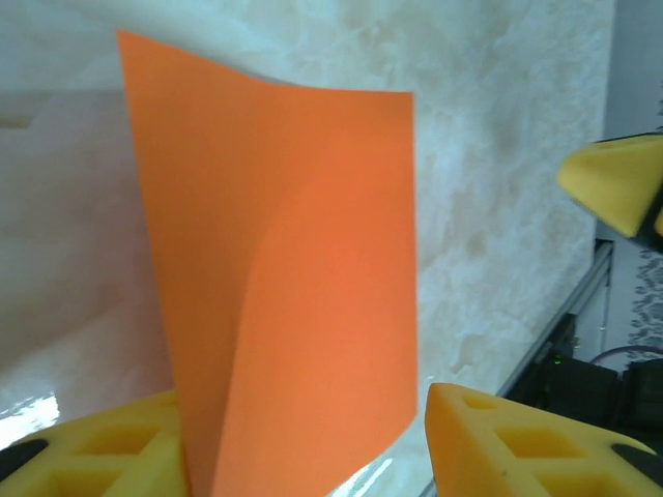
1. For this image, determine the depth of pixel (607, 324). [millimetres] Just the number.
665
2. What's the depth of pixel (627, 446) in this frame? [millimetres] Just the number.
63
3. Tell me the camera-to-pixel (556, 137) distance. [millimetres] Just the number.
365
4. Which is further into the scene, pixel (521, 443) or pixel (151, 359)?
pixel (151, 359)
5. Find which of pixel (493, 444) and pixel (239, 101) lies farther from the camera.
pixel (239, 101)
